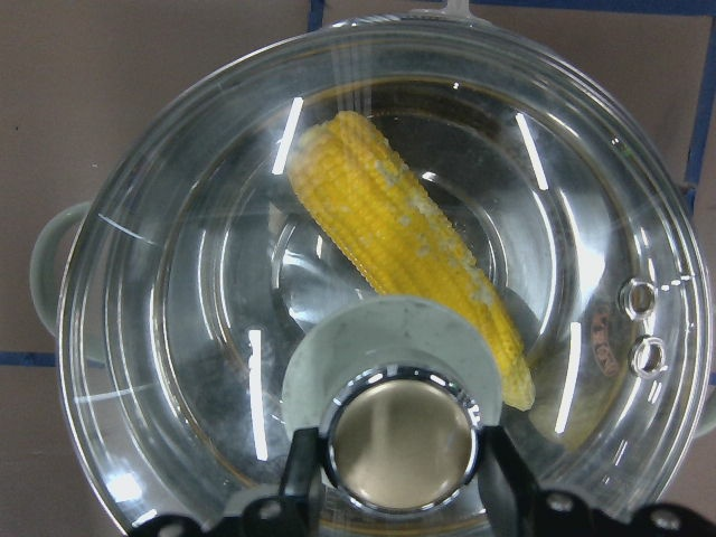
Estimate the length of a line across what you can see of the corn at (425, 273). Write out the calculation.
Physical span ~ 17.7 cm
Opposite edges: (309, 129), (532, 404)
Apparent span = sqrt((532 - 309)**2 + (404 - 129)**2) = 354 px
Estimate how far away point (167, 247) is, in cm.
21.1
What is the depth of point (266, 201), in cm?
25.9
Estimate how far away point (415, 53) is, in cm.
18.9
